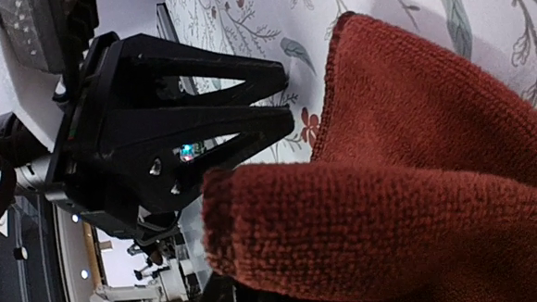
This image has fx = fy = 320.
The left-right offset of the rust-brown towel at pixel <404, 230> with respect to the end effector is 1.1in right.
To face the rust-brown towel at pixel <404, 230> head-on, the arm should shift in its camera frame up.
The scene depth at the rust-brown towel at pixel <404, 230> is 1.9in.
